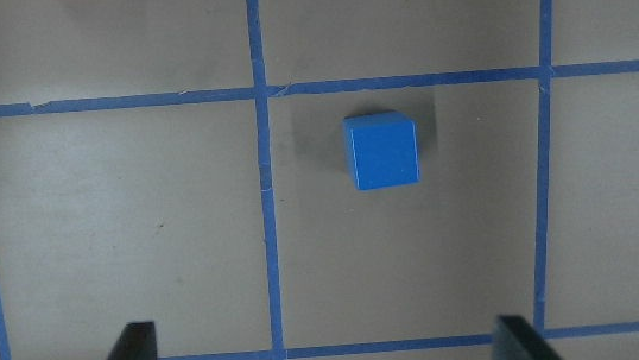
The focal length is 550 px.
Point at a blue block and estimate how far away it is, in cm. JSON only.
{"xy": [381, 146], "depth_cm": 41.3}
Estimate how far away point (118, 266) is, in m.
0.48
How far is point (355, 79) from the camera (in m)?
0.45
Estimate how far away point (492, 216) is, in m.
0.48
